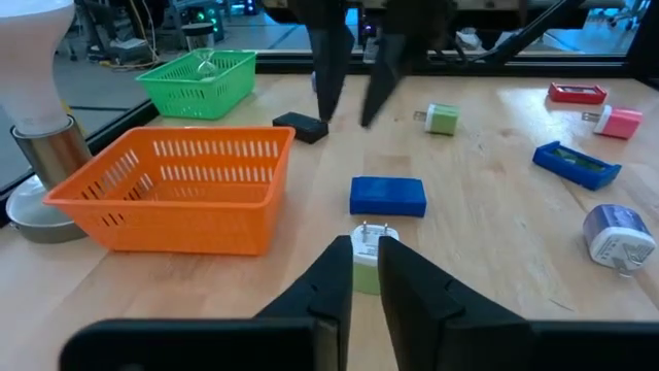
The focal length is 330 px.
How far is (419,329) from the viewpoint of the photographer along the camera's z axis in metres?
0.069

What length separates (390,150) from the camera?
369mm

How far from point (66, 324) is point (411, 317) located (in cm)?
23.1

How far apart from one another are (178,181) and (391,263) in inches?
11.14

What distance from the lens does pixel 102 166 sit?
0.848 feet

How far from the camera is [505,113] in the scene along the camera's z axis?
1.441 feet

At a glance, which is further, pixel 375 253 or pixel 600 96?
pixel 600 96

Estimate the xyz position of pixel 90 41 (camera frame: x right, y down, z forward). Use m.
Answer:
(-2.684, -1.639, 3.657)

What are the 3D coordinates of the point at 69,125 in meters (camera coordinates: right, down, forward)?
(-0.202, -0.050, 0.254)

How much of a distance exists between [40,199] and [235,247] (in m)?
0.179

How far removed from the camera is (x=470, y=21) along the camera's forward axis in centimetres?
21.1

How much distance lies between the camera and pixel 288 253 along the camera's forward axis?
0.249m

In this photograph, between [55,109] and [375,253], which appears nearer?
[375,253]

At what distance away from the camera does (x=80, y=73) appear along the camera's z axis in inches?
130.96

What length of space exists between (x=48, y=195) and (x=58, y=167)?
0.168 ft

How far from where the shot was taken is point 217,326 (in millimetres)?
36

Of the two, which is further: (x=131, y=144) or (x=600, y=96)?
(x=600, y=96)
